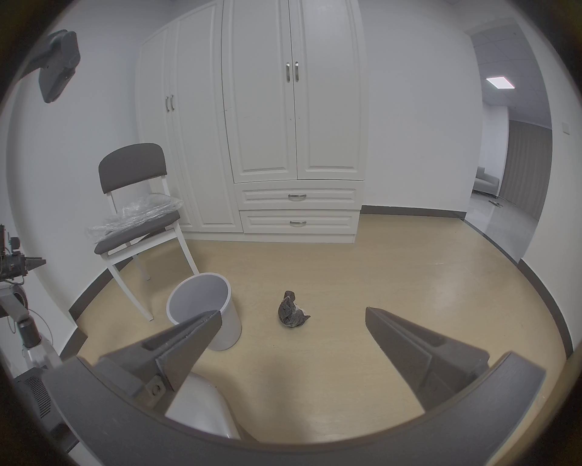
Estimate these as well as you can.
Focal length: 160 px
Does the spot at (209, 234) or the spot at (310, 319) sit farther from the camera? Reply in plain English. Of the spot at (209, 234) and the spot at (310, 319), the one with the larger depth is the spot at (209, 234).
i need the depth for the spot at (220, 132)
Reply in plain English. The spot at (220, 132) sits 77.8 cm from the camera.
Find the real distance, not the image one, between the spot at (310, 319) and the spot at (371, 108). Reply in plain English. The vector from the spot at (310, 319) to the spot at (371, 108) has a length of 159.3 cm.
